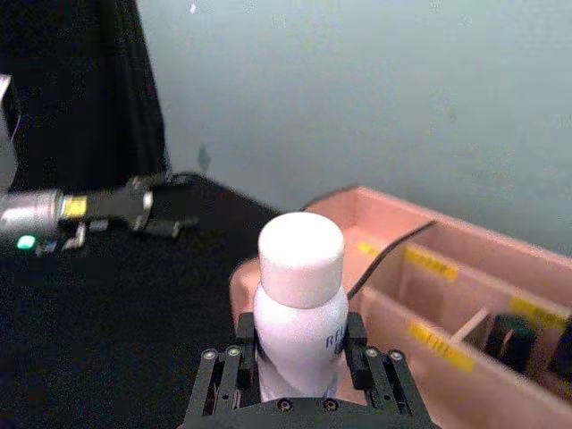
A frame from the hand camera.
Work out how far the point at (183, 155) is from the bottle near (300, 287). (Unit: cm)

Straight line: 91.1 centimeters.

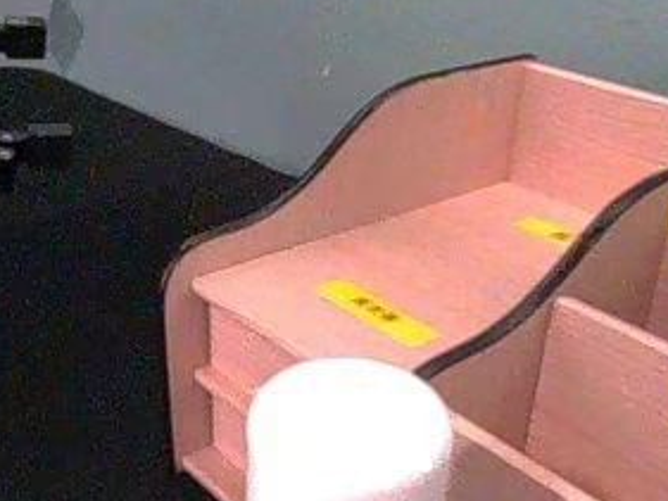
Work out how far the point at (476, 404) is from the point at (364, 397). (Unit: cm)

Straight line: 12.6 centimeters.

